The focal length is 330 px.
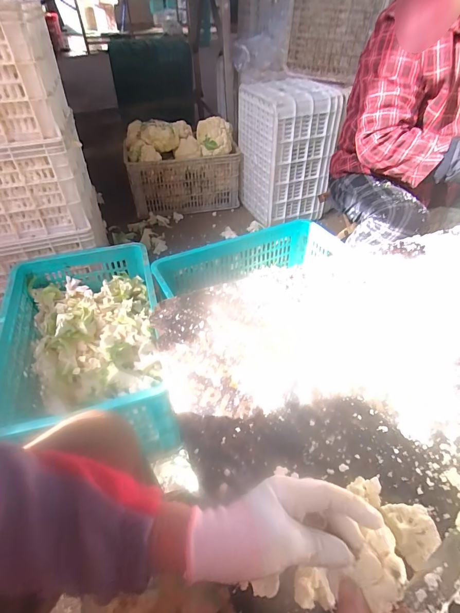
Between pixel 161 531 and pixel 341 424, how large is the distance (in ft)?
0.971

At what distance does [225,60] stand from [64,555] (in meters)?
2.152

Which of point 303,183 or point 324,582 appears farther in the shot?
point 303,183

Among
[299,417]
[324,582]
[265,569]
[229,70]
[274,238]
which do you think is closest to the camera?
[265,569]

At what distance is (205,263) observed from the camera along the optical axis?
102.1 cm

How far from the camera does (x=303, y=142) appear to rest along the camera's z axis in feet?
4.352

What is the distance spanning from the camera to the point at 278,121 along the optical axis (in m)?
1.213

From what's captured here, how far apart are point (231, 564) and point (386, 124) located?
3.085ft

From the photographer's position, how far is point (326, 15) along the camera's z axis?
127.8 cm

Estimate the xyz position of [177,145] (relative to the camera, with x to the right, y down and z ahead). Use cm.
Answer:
(-24.8, -76.4, 158.5)

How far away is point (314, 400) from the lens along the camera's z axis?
19.67 inches

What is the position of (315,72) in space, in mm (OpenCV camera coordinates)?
(356, -970, 1384)

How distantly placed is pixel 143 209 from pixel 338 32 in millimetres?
1077

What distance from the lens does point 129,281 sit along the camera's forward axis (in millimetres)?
1003

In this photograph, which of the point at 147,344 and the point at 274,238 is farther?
the point at 274,238

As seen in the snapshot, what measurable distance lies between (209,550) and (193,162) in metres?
1.543

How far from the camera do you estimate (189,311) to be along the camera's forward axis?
64.4cm

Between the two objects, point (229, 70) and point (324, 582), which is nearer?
point (324, 582)

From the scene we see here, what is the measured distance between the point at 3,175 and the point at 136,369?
622 mm

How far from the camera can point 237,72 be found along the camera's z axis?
1.753 metres

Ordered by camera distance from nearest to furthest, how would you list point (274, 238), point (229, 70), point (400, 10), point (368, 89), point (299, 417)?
1. point (299, 417)
2. point (400, 10)
3. point (368, 89)
4. point (274, 238)
5. point (229, 70)

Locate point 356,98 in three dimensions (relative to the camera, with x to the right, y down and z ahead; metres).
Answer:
(0.369, -0.606, 0.970)

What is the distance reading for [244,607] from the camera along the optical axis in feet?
1.111
